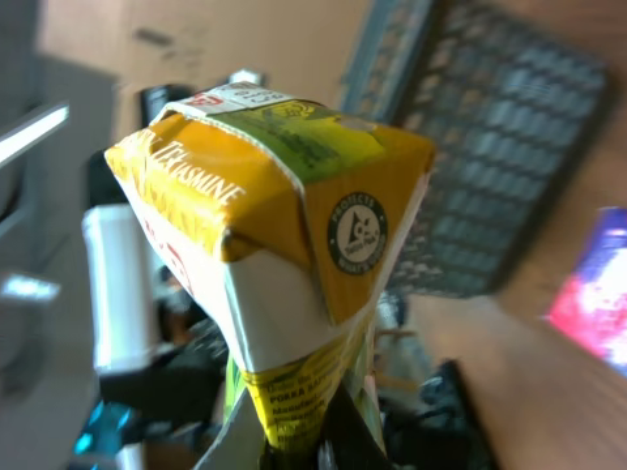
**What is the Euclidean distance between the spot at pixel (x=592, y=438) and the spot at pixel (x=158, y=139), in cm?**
It's about 51 cm.

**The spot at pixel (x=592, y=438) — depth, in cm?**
Close to 43 cm.

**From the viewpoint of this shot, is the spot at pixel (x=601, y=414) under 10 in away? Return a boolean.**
false

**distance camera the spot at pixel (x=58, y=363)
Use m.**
Somewhere near 4.03 m.

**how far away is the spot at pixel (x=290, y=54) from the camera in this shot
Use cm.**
Roughly 183 cm.

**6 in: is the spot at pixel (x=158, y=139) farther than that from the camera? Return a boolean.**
false

